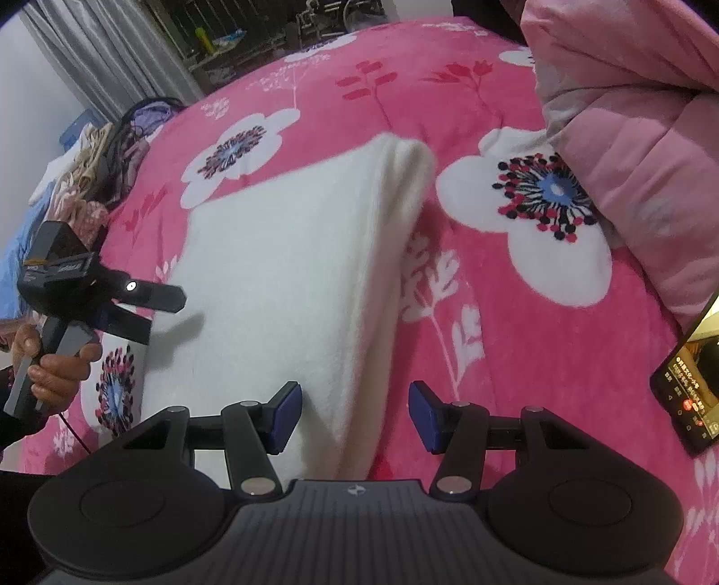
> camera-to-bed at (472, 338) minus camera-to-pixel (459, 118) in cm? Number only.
-13.8
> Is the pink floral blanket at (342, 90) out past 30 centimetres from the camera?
yes
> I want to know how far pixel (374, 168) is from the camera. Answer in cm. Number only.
19.9
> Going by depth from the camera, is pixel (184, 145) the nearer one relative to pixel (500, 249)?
no
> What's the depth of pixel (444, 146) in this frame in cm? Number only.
32.9
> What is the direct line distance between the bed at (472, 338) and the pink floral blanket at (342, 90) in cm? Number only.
49.1
